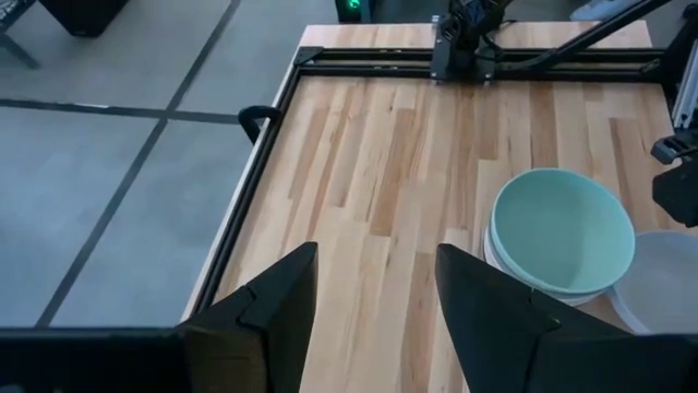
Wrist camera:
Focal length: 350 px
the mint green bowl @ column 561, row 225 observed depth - 450 mm
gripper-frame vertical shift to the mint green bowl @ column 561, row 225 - Down: 129 mm
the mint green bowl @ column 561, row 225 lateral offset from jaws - Right: 258 mm
